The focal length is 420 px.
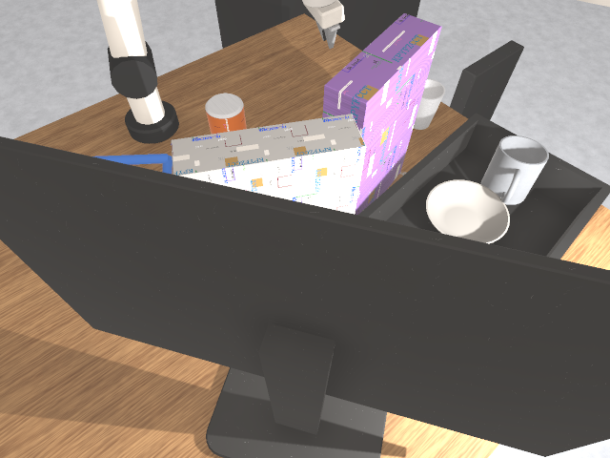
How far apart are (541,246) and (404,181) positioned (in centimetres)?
25.9

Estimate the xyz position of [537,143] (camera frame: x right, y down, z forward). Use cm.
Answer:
(39.7, -14.6, 72.4)

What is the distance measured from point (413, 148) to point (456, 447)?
537mm

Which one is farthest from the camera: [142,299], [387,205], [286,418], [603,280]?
[387,205]

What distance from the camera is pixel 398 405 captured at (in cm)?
43.0

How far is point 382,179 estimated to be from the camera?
0.72 m

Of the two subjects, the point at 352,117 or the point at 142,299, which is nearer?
the point at 142,299

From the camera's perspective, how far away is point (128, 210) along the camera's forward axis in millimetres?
255

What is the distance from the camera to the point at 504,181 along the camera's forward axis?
719 mm

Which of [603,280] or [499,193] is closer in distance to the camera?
[603,280]

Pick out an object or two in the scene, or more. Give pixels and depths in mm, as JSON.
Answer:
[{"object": "monitor", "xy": [314, 295], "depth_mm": 281}, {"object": "bowl", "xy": [467, 211], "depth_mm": 749}, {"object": "mug", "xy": [515, 170], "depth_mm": 693}, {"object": "box", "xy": [384, 98], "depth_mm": 521}]

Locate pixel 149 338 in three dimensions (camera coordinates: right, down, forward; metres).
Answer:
(-0.177, 0.124, 0.481)

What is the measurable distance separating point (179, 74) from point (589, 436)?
97.4 cm

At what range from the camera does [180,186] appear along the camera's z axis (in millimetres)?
221

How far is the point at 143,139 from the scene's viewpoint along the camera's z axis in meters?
0.84

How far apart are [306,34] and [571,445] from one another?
39.65 inches

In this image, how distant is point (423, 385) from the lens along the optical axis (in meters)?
0.36

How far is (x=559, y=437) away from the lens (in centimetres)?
37.8
